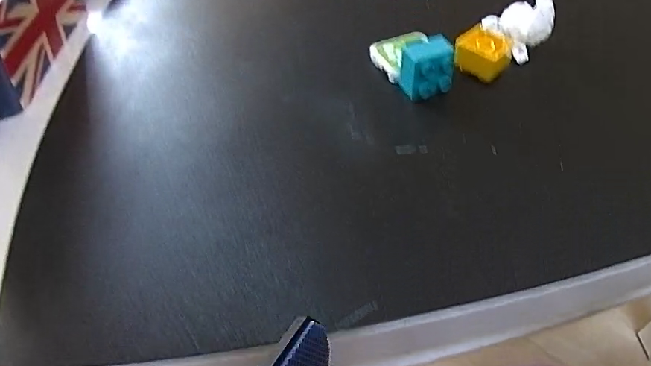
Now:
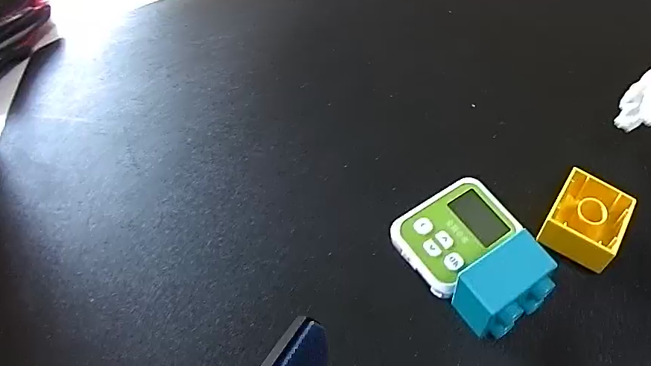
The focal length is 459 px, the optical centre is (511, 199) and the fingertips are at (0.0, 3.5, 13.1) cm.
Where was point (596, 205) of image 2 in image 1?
[488, 40]
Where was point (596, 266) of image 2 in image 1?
[487, 76]
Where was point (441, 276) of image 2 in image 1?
[393, 64]
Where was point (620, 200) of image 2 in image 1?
[505, 41]
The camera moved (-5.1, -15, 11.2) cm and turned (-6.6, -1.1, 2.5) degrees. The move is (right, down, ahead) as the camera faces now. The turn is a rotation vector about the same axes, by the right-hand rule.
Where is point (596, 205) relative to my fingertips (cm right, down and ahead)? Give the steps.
Same point in image 1: (488, 40)
Lens distortion: small
Corrected for the turn = (488, 40) rotated by (6.6, 1.1, -2.5) degrees = (488, -21)
Parallax in y = -21 - 205 = -226 px
Pixels from centre = -21 - 199 = -220 px
Depth = (focal length * move down - pixels from centre * move ahead) / parallax = (459 * (-15) - (-220) * 11.2) / (-226) = (-6885 - (-2464)) / (-226) = -4421 / (-226) = 19.6 cm
Right of the camera = (x - centre x) * depth / focal length = (596 - 511) * 19.6 / 459 = 3.6 cm
Down from the camera = (y - centre y) * depth / focal length = (205 - 199) * 19.6 / 459 = 0.3 cm
Offset = (right, down, depth) - fingertips = (3.6, 0.3, 19.6) - (0.0, 3.5, 13.1) = (3.6, -3.2, 6.5) cm
Is that point where the fingertips would close? no
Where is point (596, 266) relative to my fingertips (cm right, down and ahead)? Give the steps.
Same point in image 1: (487, 76)
Lens distortion: small
Corrected for the turn = (487, 76) rotated by (6.6, 1.1, -2.5) degrees = (488, 18)
Parallax in y = 18 - 266 = -248 px
Pixels from centre = 18 - 199 = -181 px
Depth = (focal length * move down - pixels from centre * move ahead) / parallax = (459 * (-15) - (-181) * 11.2) / (-248) = (-6885 - (-2027.2)) / (-248) = -4857.8 / (-248) = 19.6 cm
Right of the camera = (x - centre x) * depth / focal length = (596 - 511) * 19.6 / 459 = 3.6 cm
Down from the camera = (y - centre y) * depth / focal length = (266 - 199) * 19.6 / 459 = 2.9 cm
Offset = (right, down, depth) - fingertips = (3.6, 2.9, 19.6) - (0.0, 3.5, 13.1) = (3.6, -0.6, 6.5) cm
Is that point where the fingertips would close? no
